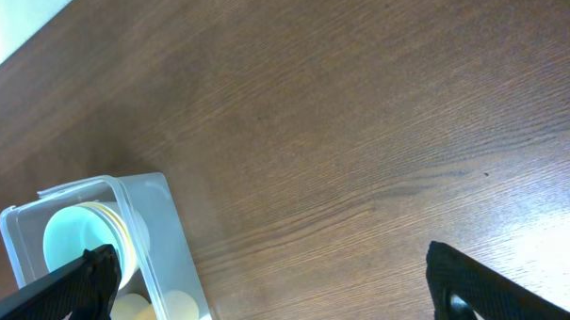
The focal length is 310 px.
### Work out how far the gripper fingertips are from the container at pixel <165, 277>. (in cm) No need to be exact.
28cm.

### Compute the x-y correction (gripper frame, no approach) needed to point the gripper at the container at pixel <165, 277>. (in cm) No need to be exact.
Left: 11cm / down: 19cm.

